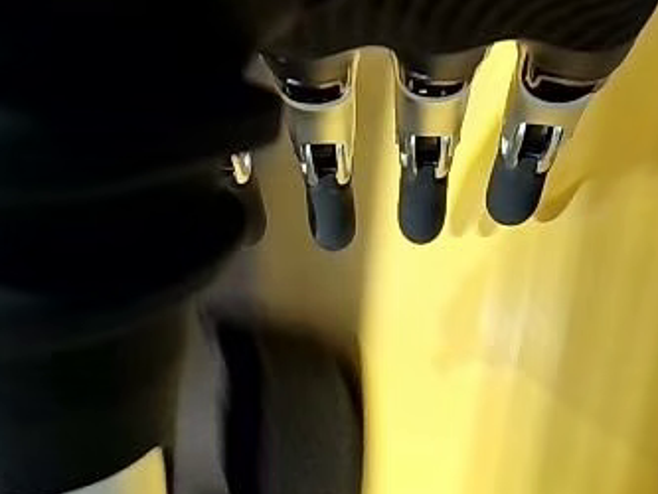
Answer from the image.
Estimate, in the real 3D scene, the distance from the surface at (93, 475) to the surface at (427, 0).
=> roughly 6.6 centimeters
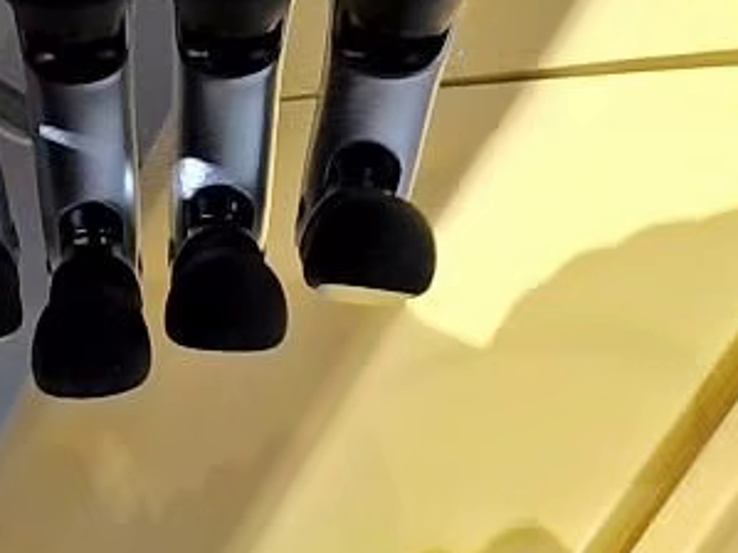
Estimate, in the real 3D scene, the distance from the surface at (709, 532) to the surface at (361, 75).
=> roughly 12.6 centimeters
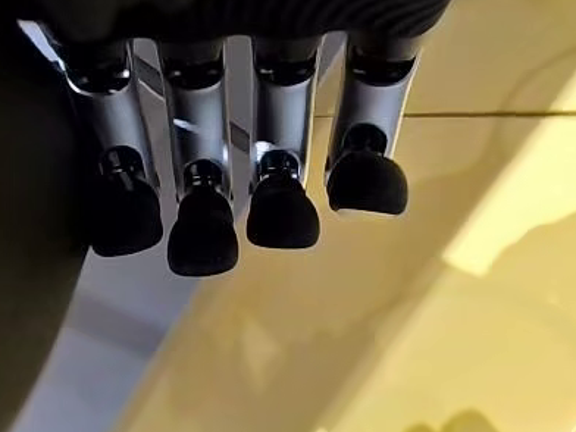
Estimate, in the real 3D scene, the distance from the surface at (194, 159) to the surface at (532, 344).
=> roughly 17.3 centimeters
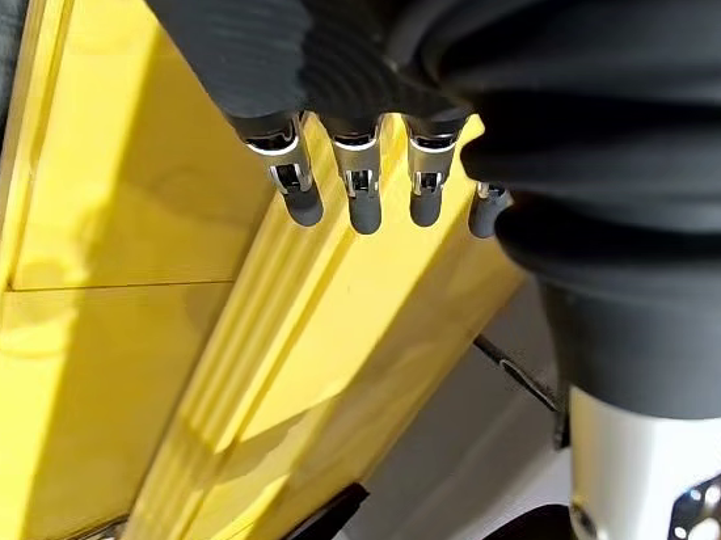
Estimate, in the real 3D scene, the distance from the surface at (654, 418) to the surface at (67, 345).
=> roughly 70.0 centimeters
